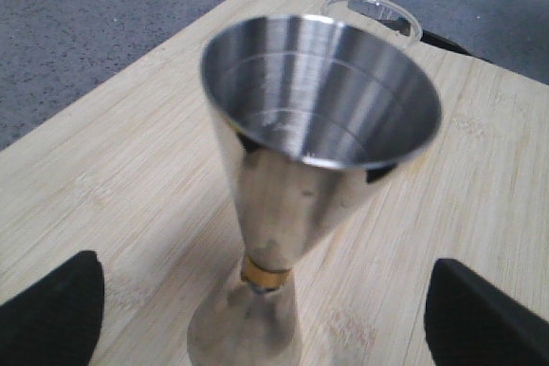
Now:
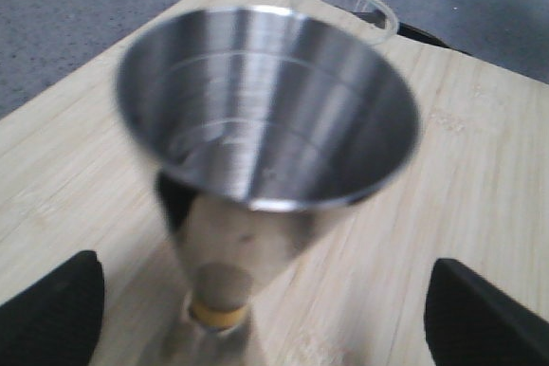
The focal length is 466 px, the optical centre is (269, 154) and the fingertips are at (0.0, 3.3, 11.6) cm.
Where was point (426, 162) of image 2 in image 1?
[447, 163]
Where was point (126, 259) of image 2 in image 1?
[175, 237]
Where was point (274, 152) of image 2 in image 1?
[317, 138]
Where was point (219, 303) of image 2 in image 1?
[268, 263]
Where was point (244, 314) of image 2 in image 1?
[286, 278]
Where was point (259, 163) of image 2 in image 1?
[304, 147]
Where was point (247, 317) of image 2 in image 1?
[288, 281]
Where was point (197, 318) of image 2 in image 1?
[247, 279]
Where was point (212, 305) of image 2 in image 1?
[262, 265]
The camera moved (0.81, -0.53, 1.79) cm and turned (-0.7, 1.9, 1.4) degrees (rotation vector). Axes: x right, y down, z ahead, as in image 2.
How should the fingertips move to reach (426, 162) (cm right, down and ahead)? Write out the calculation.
Match in image 1: (447, 163)
Lens distortion: small
With the camera's turn undone = (447, 163) rotated by (0.7, -1.9, -1.4) degrees = (430, 153)
Disparity in y = 153 - 162 = -9 px, too small to triangulate
Depth by eye ≈ 23.9 cm
Right of the camera = (x - centre x) · depth / focal length = (426 - 269) · 23.9 / 466 = 8.1 cm
Down from the camera = (y - centre y) · depth / focal length = (162 - 154) · 23.9 / 466 = 0.4 cm
Offset = (right, down, depth) - fingertips = (8.1, 0.4, 23.9) - (0.0, 3.3, 11.6) = (8.1, -2.9, 12.3) cm
Would closing now pinch that exact spot? no
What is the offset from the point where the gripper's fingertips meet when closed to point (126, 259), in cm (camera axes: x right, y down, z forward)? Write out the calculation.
Match in image 1: (175, 237)
Lens distortion: small
With the camera's turn undone = (175, 237) rotated by (0.7, -1.9, -1.4) degrees = (161, 234)
Disparity in x = 161 - 126 = 35 px
Pixels from centre = 161 - 269 = -108 px
Depth = (focal length · move right - pixels from centre · move ahead) / disparity = (466 · 0.81 - (-108) · 1.79) / 35 = (377.46 - (-193.32)) / 35 = 570.78 / 35 = 16.3 cm
Right of the camera = (x - centre x) · depth / focal length = (126 - 269) · 16.3 / 466 = -5.0 cm
Down from the camera = (y - centre y) · depth / focal length = (259 - 154) · 16.3 / 466 = 3.7 cm
Offset = (right, down, depth) - fingertips = (-5.0, 3.7, 16.3) - (0.0, 3.3, 11.6) = (-5.0, 0.4, 4.7) cm
Would closing now pinch that exact spot? no
